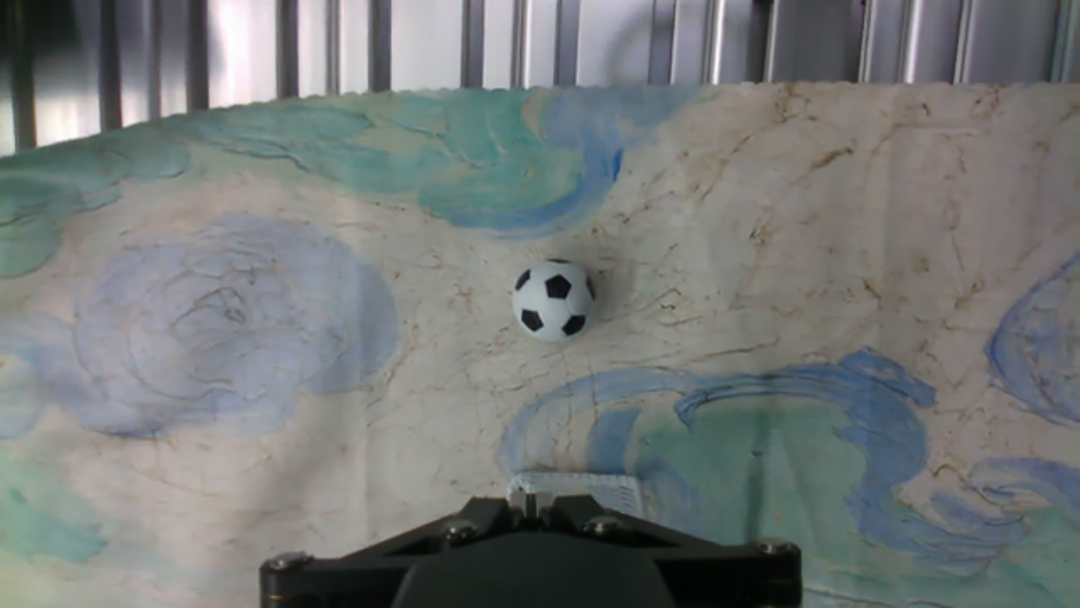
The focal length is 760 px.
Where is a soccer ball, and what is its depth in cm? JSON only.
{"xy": [552, 287], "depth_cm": 30.2}
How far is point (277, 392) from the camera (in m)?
0.346
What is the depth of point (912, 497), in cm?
34.1
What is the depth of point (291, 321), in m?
0.340
